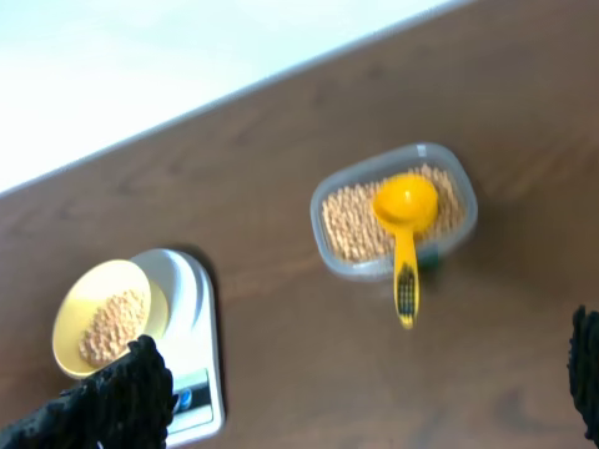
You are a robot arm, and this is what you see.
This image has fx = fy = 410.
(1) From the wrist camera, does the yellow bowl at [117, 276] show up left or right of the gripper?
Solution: Confirmed: left.
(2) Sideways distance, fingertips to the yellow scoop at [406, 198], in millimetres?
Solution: Roughly 51 millimetres to the right.
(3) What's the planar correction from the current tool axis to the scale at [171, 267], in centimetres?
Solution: Aligning the claw with the scale at [171, 267] in gripper coordinates takes 21.8 centimetres to the left and 17.6 centimetres down.
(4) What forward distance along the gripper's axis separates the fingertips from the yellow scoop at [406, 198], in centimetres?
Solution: Something like 31.6 centimetres.
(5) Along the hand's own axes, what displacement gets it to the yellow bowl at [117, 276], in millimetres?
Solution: You'd move 270 millimetres to the left, 174 millimetres down and 315 millimetres forward.
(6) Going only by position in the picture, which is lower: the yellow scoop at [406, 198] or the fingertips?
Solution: The fingertips are lower in the picture.
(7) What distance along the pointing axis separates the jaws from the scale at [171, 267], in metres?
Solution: 0.339 metres from the fingertips.
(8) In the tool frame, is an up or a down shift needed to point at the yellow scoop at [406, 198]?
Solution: Go down.
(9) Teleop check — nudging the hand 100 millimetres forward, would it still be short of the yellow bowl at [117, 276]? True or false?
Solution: True.
